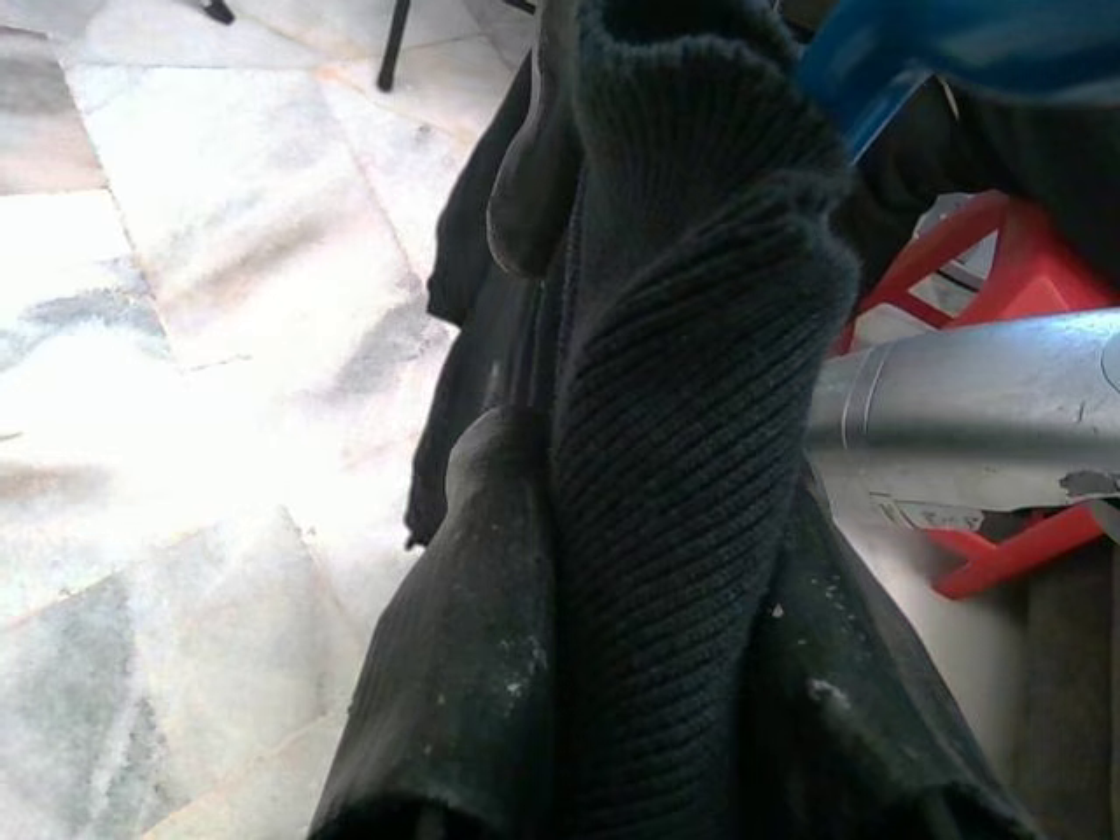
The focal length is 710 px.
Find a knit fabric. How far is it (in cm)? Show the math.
Pixel: (709, 272)
Endpoints: (555, 412), (802, 429)
Span in the image = √((802 - 555)² + (429 - 412)²) = 248 px
Actual span ≈ 2.1 cm
Depth = focal length × actual span / span in the image = 710 × 2.1 / 248 = 6.0 cm
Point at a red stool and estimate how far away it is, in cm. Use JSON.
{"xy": [1036, 279], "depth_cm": 63.4}
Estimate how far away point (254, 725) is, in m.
0.70
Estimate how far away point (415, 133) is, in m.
1.05
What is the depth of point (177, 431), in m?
0.79
